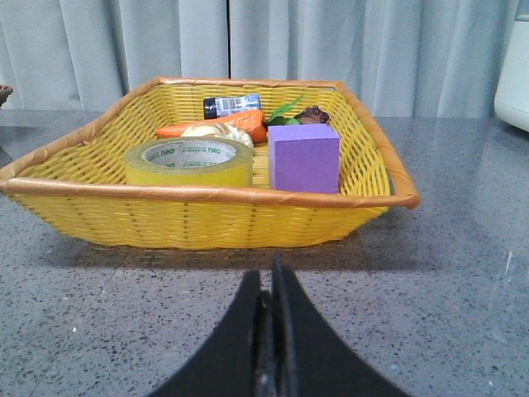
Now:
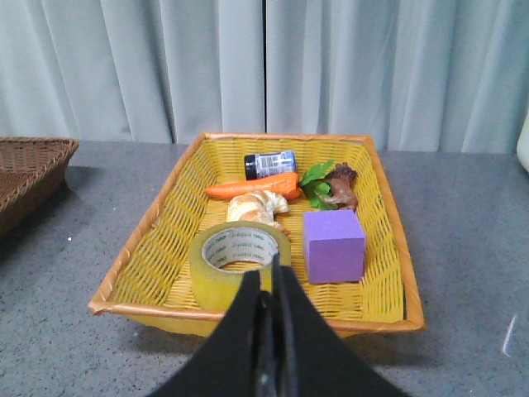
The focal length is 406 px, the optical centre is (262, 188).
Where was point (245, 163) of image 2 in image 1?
[205, 106]
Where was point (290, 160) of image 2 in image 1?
[255, 102]
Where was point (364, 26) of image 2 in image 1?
out of view
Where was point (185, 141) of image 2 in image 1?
hidden
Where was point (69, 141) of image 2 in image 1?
[3, 86]
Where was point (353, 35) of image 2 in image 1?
out of view
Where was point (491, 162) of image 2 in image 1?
[468, 123]
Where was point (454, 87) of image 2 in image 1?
[426, 45]
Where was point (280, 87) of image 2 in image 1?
[245, 44]
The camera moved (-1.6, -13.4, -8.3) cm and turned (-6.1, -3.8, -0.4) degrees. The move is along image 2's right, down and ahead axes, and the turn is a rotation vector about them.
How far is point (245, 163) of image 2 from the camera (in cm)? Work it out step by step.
Match in image 1: (205, 106)
Lens distortion: small
Without the rotation = (205, 106) rotated by (6.1, 3.8, 0.4) degrees = (232, 60)
Parallax in y = 60 - 163 = -103 px
Pixels from centre = 60 - 188 = -128 px
Depth = (focal length · move down - pixels from centre · move ahead) / parallax = (406 · (-13.4) - (-128) · (-8.3)) / (-103) = (-5440.4 - 1062.4) / (-103) = -6502.8 / (-103) = 63.1 cm
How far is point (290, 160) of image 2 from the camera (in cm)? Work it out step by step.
Match in image 1: (255, 102)
Lens distortion: small
Without the rotation = (255, 102) rotated by (6.1, 3.8, 0.4) degrees = (283, 56)
Parallax in y = 56 - 160 = -104 px
Pixels from centre = 56 - 188 = -132 px
Depth = (focal length · move down - pixels from centre · move ahead) / parallax = (406 · (-13.4) - (-132) · (-8.3)) / (-104) = (-5440.4 - 1095.6) / (-104) = -6536 / (-104) = 62.8 cm
